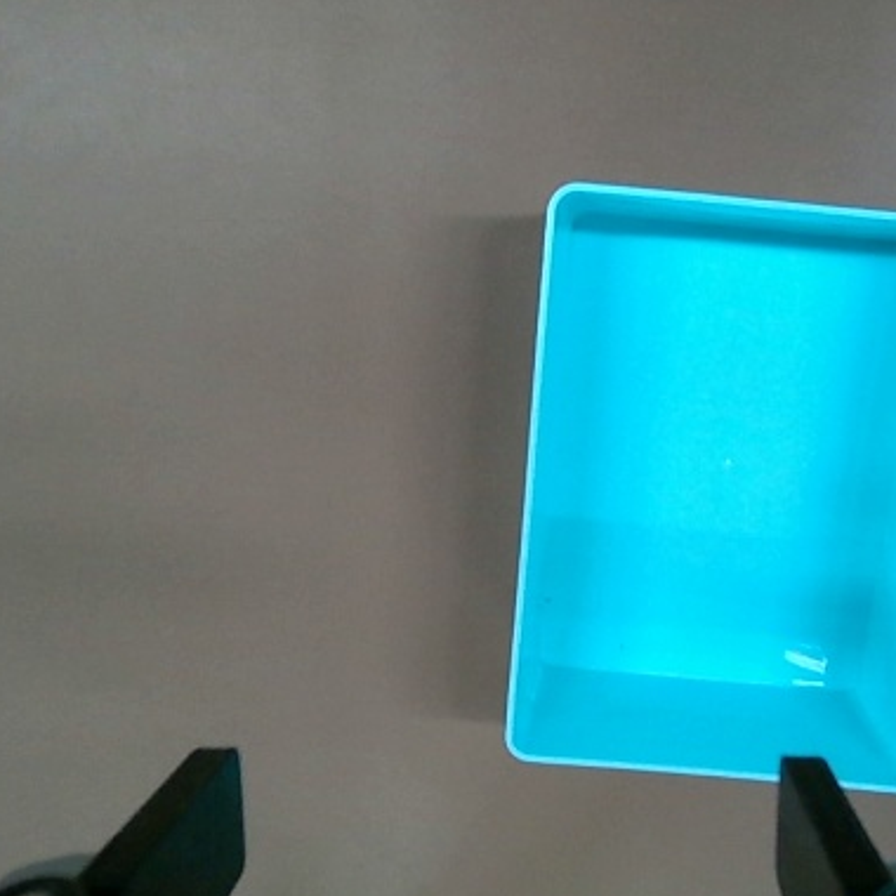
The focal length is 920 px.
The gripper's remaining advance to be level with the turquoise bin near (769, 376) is 38.7 cm.
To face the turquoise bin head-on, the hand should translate 12.8 cm right and 5.3 cm up.
